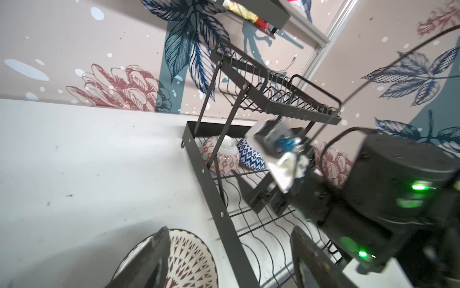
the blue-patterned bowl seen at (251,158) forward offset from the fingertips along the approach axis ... 33.6 centimeters
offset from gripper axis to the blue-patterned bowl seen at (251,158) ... 6.7 centimeters to the right, then 16.8 centimeters down
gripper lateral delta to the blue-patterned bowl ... 6.7 centimeters to the right
